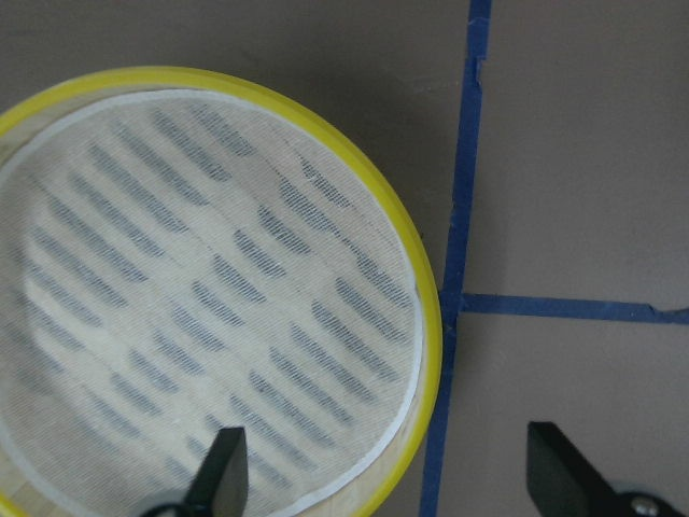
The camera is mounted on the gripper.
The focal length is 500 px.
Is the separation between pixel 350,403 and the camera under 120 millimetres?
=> no
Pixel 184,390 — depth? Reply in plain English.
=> Roughly 246 millimetres.
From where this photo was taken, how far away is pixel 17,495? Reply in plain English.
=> About 238 millimetres.
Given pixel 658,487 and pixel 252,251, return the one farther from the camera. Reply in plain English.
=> Pixel 658,487 is the farther one.
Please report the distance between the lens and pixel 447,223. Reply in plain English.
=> Roughly 251 millimetres from the viewpoint.
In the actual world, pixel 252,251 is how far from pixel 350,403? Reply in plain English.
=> It's about 88 millimetres.
